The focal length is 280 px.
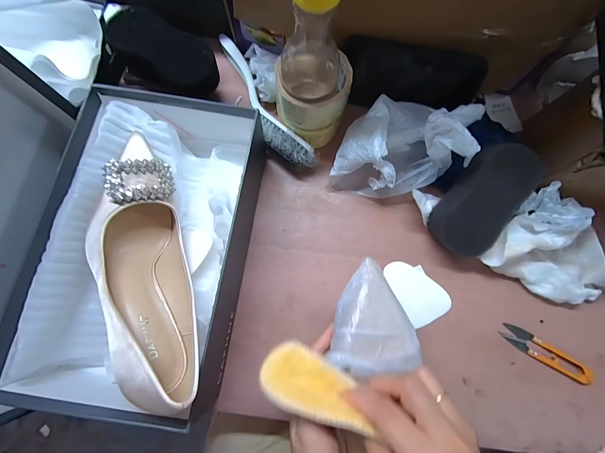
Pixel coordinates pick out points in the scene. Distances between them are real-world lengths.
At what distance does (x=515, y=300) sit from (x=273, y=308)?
0.958 ft

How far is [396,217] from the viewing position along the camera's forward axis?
36.0 cm

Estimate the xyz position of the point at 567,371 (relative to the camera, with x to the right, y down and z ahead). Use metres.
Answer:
(0.300, 0.164, 0.320)

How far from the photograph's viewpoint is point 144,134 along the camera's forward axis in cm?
30.1

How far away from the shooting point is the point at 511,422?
12.24 inches

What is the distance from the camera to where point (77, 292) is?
0.29 m

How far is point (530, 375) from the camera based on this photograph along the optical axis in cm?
32.2

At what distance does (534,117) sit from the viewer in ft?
1.28

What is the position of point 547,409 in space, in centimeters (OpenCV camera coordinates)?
(27.3, 20.4, 31.6)

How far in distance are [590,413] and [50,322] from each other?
1.887 feet

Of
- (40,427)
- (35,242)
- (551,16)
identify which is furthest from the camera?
(40,427)

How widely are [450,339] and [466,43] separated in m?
0.35

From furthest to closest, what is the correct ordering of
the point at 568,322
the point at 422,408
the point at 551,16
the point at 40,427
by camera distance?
the point at 40,427
the point at 568,322
the point at 551,16
the point at 422,408

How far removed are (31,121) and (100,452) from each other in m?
1.10

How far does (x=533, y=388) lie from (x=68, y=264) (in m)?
0.51

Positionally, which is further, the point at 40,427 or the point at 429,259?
the point at 40,427

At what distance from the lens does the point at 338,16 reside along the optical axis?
33.2cm

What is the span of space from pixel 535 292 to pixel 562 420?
13.7cm

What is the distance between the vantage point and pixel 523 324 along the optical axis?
0.34 m

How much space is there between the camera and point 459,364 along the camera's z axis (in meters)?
0.33

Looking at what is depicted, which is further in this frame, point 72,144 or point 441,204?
point 441,204

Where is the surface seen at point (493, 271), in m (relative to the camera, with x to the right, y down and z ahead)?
(0.235, 0.055, 0.349)
